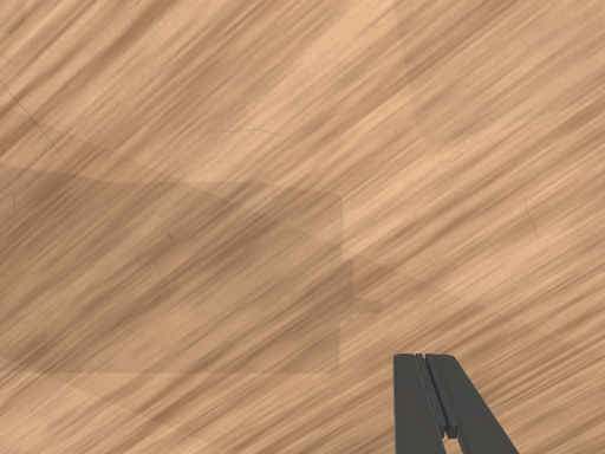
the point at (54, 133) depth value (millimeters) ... 131
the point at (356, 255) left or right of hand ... left
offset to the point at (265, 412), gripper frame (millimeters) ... left by 45, down by 39, forward by 23
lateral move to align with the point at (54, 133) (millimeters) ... left by 100
